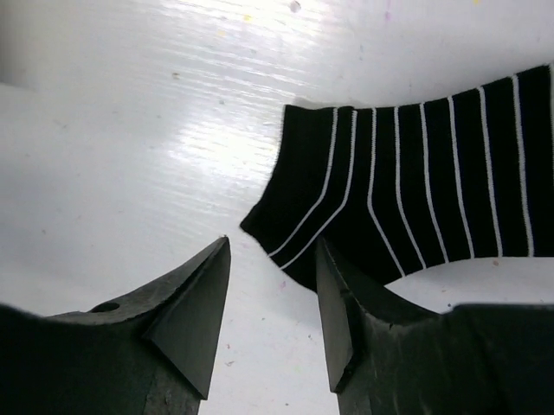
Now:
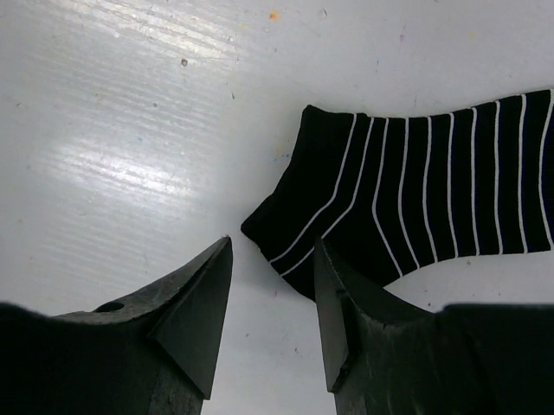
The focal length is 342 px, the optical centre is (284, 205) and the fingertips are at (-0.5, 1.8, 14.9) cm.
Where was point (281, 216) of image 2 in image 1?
[274, 214]
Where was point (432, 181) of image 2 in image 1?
[434, 175]
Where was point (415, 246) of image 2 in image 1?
[421, 245]
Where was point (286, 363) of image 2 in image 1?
[301, 349]
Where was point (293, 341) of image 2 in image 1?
[306, 328]
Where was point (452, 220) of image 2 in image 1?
[465, 217]
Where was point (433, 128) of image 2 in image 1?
[427, 116]
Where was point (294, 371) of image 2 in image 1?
[310, 356]
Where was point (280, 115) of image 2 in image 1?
[267, 116]
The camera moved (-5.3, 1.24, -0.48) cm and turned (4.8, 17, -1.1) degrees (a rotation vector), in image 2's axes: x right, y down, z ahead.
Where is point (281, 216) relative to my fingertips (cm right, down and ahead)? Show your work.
In image 1: (274, 214)
Lens distortion: small
Without the rotation = (274, 214) rotated by (-4.8, -17, 1.1) degrees = (167, 243)
Shift in x = 167 - 281 = -114 px
Pixels from centre = 167 - 284 = -117 px
Depth = (focal length × move right - pixels from centre × move ahead) / shift = (342 × (-5.3) - (-117) × (-0.48)) / (-114) = (-1812.6 - 56.16) / (-114) = -1868.76 / (-114) = 16.4 cm
Right of the camera = (x - centre x) × depth / focal length = (281 - 284) × 16.4 / 342 = -0.1 cm
Down from the camera = (y - centre y) × depth / focal length = (216 - 205) × 16.4 / 342 = 0.5 cm
Offset = (right, down, depth) - fingertips = (-0.1, 0.5, 16.4) - (-0.5, 1.8, 14.9) = (0.4, -1.3, 1.5) cm
Would the fingertips close on that exact spot? no
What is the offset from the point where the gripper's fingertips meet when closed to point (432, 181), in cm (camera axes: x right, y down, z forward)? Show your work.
In image 1: (434, 175)
Lens distortion: small
Without the rotation = (434, 175) rotated by (-4.8, -17, 1.1) degrees = (324, 207)
Shift in x = 324 - 432 = -108 px
Pixels from centre = 324 - 284 = 40 px
Depth = (focal length × move right - pixels from centre × move ahead) / shift = (342 × (-5.3) - 40 × (-0.48)) / (-108) = (-1812.6 - (-19.2)) / (-108) = -1793.4 / (-108) = 16.6 cm
Right of the camera = (x - centre x) × depth / focal length = (432 - 284) × 16.6 / 342 = 7.2 cm
Down from the camera = (y - centre y) × depth / focal length = (181 - 205) × 16.6 / 342 = -1.2 cm
Offset = (right, down, depth) - fingertips = (7.2, -1.2, 16.6) - (-0.5, 1.8, 14.9) = (7.7, -3.0, 1.7) cm
Would the fingertips close on that exact spot? no
